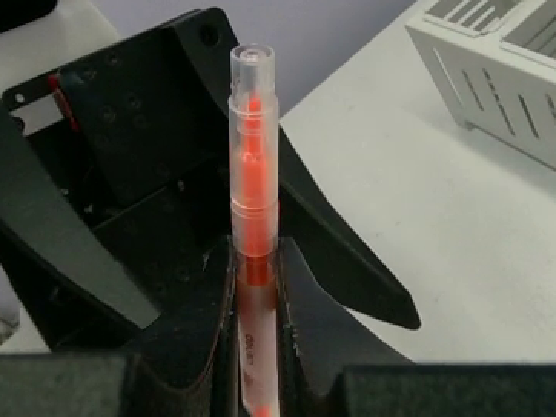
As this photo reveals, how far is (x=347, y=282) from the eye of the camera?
7.20 inches

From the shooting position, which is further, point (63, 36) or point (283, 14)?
point (283, 14)

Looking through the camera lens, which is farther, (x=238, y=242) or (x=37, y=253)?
(x=37, y=253)

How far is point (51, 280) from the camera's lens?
7.08 inches

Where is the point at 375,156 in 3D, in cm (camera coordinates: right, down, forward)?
(10.1, -5.5, 62.9)

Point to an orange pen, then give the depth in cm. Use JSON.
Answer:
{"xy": [251, 156], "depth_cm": 11.5}

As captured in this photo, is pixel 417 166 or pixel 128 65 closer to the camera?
pixel 128 65

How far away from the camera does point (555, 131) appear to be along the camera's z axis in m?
0.434

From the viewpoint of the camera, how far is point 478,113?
52.3cm

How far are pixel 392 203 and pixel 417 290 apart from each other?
0.101 meters

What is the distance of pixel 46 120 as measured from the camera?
18.9cm

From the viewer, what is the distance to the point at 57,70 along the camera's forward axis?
188 mm

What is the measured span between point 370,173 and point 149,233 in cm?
43.9

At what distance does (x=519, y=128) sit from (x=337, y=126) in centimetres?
25.1

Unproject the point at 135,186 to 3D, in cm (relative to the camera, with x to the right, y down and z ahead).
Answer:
(-4.7, -0.7, 19.9)

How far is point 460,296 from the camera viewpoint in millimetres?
481

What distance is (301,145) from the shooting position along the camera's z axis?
0.710 m
